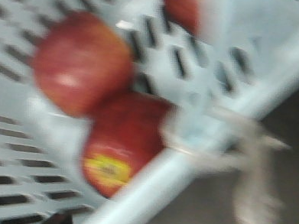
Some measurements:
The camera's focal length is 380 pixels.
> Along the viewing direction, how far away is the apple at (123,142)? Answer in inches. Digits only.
10.1
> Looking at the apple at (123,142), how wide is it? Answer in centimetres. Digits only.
7.7
